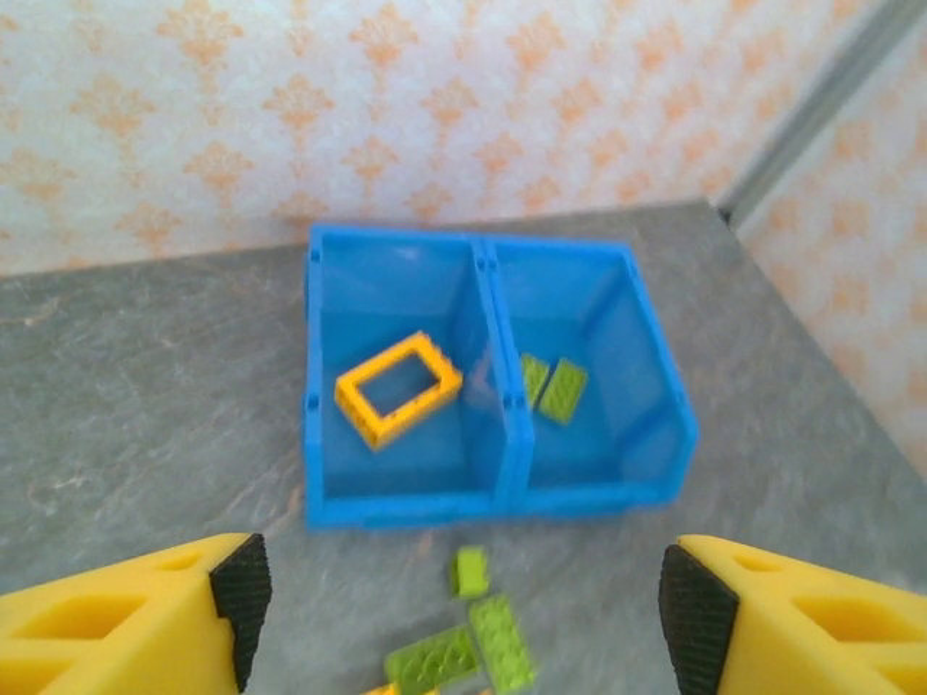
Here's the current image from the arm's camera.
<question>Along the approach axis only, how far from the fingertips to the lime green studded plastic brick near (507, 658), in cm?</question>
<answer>Roughly 22 centimeters.</answer>
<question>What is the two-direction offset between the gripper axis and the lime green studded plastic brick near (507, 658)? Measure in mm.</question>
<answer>Right 34 millimeters and down 325 millimeters.</answer>
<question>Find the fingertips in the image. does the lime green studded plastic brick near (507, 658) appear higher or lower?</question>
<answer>Lower.</answer>
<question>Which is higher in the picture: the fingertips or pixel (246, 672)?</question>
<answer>The fingertips.</answer>
